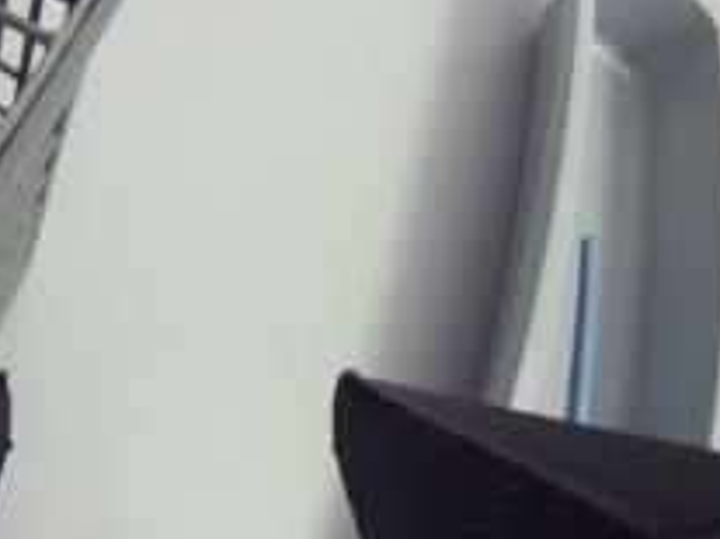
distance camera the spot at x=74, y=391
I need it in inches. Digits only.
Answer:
8
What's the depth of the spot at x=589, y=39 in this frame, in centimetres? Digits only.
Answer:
28
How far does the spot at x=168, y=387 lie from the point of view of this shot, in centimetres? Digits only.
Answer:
22
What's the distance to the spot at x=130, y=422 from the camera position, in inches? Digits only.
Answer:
8
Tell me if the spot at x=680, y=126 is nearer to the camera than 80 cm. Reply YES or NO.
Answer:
YES.
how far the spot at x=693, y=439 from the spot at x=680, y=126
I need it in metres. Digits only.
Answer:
0.15
